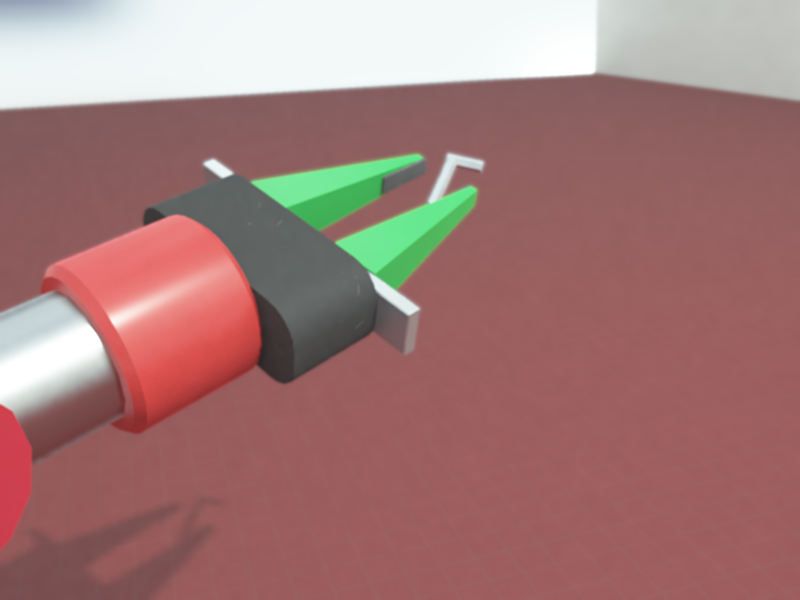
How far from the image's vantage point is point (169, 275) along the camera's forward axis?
0.276 m

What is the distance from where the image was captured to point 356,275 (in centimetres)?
30.5

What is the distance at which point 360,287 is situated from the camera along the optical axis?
30.4 cm

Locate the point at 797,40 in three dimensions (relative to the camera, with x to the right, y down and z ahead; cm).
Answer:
(149.2, -97.4, 315.0)

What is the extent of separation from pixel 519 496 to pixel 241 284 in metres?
0.501

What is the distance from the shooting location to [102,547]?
67.8cm

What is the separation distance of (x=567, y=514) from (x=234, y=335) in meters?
0.489

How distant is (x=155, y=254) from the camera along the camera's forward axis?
0.279 meters

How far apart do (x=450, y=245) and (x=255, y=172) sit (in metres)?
0.853

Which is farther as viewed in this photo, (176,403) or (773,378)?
(773,378)

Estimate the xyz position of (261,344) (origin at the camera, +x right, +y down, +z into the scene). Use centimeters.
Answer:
(-5.0, 1.6, 30.5)

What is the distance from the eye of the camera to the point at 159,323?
26.9 centimetres

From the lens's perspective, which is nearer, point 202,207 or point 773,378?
point 202,207

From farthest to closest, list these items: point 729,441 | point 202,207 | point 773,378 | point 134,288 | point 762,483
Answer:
1. point 773,378
2. point 729,441
3. point 762,483
4. point 202,207
5. point 134,288

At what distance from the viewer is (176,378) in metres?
0.276

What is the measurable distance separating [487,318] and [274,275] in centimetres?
85.2

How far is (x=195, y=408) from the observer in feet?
2.973

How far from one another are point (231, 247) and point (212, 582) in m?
0.408

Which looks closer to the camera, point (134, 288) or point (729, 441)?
point (134, 288)

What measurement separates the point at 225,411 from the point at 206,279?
25.23 inches

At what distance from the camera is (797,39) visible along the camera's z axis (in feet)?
10.333

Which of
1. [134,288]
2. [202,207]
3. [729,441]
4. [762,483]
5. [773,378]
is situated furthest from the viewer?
[773,378]

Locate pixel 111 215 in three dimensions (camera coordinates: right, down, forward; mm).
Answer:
(-603, -177, 1754)
